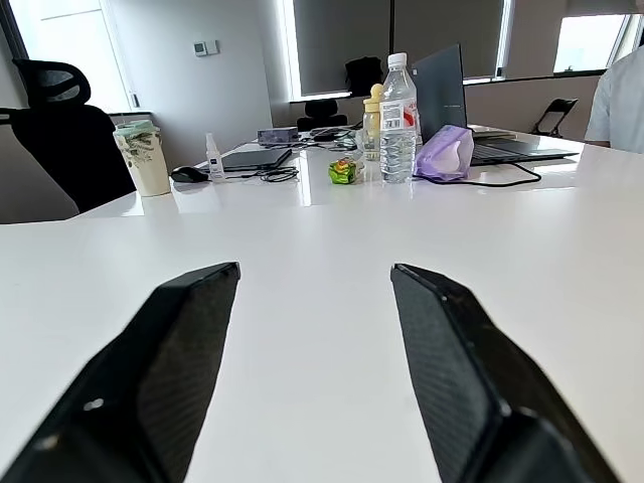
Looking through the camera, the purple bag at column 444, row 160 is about 0.575 metres away.
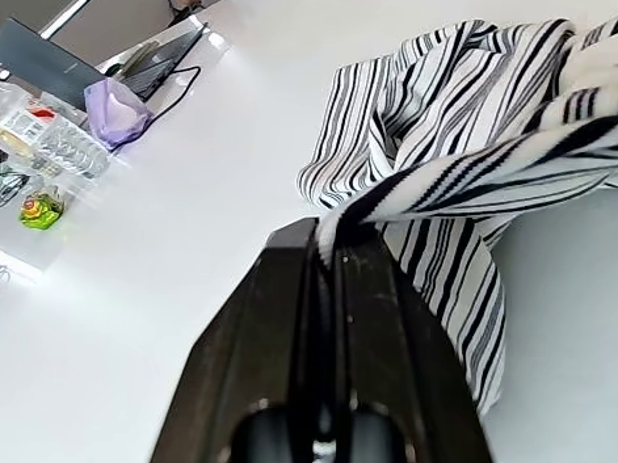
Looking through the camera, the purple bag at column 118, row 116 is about 0.651 metres away.
